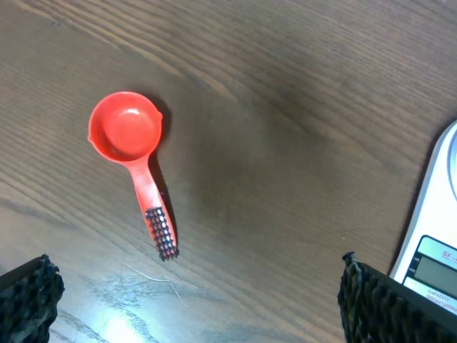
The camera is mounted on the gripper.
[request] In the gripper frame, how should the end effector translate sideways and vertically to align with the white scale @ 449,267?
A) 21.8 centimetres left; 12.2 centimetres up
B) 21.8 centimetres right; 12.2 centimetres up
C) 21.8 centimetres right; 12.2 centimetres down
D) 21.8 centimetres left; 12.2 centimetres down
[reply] C
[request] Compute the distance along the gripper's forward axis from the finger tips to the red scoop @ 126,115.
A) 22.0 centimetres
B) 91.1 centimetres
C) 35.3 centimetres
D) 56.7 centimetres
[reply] A
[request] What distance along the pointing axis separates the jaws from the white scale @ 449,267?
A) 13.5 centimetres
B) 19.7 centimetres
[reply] A
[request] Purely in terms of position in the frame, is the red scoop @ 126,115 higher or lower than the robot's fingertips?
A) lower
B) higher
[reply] B
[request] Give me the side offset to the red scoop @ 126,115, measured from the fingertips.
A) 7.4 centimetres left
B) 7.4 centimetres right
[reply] A
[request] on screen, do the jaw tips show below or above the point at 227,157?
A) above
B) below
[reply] B
